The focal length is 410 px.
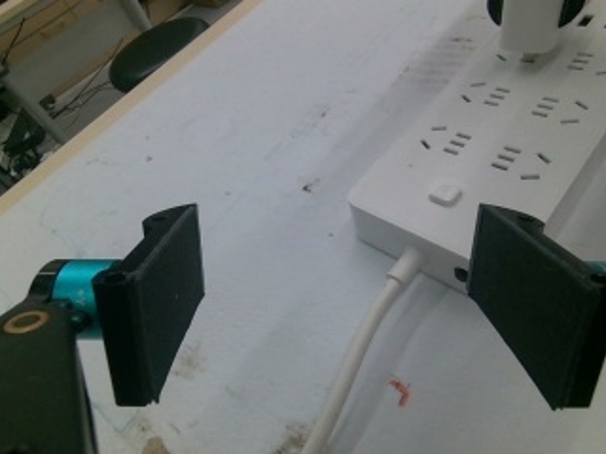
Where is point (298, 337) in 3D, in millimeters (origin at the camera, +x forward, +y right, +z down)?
(203, -2, 55)

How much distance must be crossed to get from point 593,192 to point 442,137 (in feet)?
0.261

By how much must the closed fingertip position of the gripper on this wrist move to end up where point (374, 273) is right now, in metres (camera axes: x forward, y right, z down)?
(0.100, 0.028, 0.017)

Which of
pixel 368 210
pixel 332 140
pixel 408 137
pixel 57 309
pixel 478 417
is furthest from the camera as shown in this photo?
pixel 332 140

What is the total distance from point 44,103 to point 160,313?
238.2cm

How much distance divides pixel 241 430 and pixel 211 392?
2.5 cm

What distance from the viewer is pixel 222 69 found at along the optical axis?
1.337ft

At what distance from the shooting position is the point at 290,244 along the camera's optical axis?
0.241m

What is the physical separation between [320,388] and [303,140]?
17.7 centimetres

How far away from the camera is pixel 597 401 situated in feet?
0.502

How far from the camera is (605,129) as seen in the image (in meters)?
0.193

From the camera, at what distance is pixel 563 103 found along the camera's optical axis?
21.0cm

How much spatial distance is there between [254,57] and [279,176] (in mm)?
183

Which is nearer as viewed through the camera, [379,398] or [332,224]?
[379,398]

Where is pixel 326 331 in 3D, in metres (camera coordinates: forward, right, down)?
(0.201, 0.011, 0.051)

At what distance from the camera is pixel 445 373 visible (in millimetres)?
174

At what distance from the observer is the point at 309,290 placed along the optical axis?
219mm

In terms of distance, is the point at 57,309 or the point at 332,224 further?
the point at 332,224

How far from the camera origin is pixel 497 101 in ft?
0.738

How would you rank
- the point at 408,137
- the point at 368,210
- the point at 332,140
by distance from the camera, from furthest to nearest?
the point at 332,140 > the point at 408,137 > the point at 368,210

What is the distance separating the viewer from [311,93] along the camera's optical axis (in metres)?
0.334

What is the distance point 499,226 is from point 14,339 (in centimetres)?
9.9

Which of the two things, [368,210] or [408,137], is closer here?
[368,210]

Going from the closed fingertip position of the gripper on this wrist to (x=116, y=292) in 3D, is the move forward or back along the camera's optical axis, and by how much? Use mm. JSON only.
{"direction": "back", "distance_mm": 43}

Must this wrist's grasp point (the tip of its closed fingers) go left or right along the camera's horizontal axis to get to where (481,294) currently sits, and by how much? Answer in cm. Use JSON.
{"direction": "right", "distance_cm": 3.9}

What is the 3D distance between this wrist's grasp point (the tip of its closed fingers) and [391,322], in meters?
0.095

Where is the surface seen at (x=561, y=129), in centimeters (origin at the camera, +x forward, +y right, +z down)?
(20.0, 12.6, -4.8)
